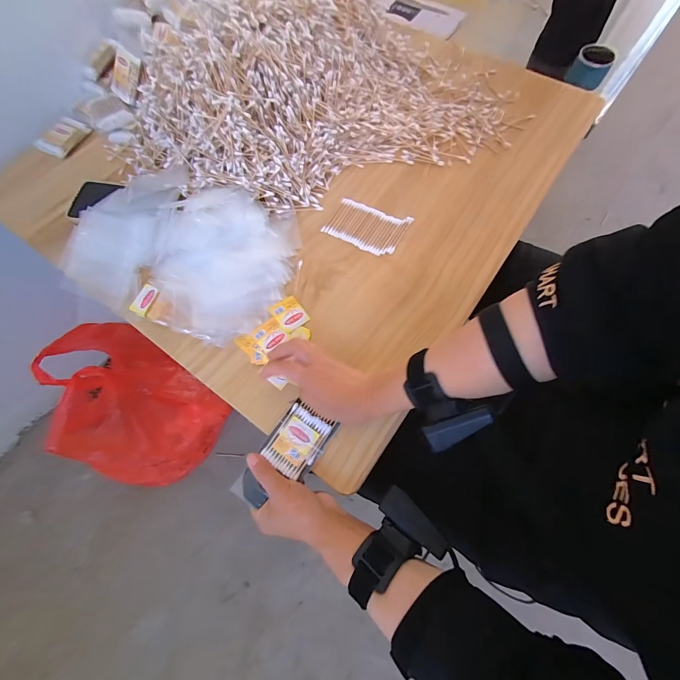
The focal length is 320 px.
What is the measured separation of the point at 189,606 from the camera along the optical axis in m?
0.752

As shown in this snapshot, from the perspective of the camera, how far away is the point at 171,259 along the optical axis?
1.392ft

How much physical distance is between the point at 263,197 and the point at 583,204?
1.229 meters

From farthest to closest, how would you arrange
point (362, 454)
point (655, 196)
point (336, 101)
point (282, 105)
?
point (655, 196), point (336, 101), point (282, 105), point (362, 454)

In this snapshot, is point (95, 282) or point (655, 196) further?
point (655, 196)

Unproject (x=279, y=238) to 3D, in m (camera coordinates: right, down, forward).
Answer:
(-0.085, -0.142, 0.443)

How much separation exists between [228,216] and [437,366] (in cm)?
34.4

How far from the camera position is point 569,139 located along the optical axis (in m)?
0.535

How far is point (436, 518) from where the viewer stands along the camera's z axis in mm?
385

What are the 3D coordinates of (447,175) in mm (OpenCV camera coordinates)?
(174, -268, 515)

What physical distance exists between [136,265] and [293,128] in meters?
0.316

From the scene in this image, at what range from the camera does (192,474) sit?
855 millimetres

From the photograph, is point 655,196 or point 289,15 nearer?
point 289,15

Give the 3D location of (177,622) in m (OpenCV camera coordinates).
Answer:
(-0.384, 0.666, 0.747)

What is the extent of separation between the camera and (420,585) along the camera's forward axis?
261mm

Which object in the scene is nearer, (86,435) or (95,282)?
(95,282)

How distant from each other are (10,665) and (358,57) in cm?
148.0

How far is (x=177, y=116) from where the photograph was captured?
0.496m

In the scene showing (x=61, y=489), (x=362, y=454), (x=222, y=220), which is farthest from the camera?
(x=61, y=489)

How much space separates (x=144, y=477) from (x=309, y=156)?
824 millimetres

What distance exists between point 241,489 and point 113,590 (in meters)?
0.751

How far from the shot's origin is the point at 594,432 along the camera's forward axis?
303 mm

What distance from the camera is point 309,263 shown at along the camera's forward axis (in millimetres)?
463
